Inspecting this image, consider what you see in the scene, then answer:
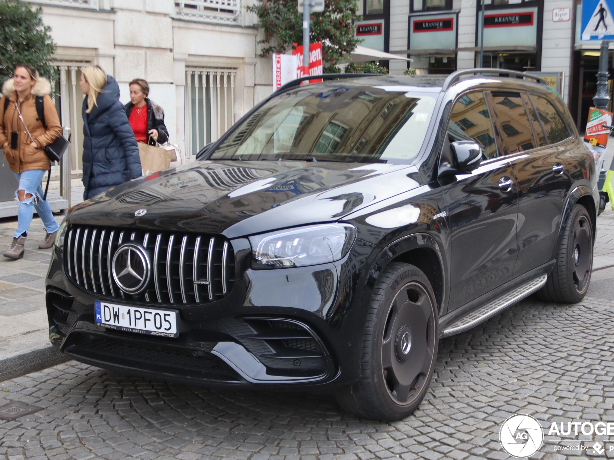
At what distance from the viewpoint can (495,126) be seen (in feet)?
15.8

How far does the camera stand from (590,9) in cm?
1014

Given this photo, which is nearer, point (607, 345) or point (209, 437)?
point (209, 437)

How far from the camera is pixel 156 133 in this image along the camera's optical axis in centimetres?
725

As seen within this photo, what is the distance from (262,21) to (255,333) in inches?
478

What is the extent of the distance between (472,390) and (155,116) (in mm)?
4504

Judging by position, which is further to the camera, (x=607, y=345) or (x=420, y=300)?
(x=607, y=345)

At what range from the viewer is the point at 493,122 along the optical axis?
15.8 ft

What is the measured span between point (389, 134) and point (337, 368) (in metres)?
1.59

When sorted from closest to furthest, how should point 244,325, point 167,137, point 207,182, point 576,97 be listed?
1. point 244,325
2. point 207,182
3. point 167,137
4. point 576,97

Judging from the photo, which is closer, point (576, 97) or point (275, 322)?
point (275, 322)

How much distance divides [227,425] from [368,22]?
104ft

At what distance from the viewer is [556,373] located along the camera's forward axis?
14.0 ft

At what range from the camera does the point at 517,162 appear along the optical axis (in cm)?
488

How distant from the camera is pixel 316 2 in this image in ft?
32.8

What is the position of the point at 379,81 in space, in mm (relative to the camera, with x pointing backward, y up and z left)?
(-4834, 970, -472)

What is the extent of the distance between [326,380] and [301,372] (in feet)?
0.37

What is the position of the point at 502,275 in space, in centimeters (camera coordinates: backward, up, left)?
(-470, -29, -124)

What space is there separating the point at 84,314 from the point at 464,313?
2106 mm

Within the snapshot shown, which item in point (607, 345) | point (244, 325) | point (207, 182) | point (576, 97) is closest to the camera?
point (244, 325)

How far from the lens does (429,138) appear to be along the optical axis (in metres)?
4.13

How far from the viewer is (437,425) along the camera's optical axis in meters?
3.56

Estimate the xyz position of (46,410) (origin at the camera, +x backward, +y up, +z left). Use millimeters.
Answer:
(-3814, -923, 1327)
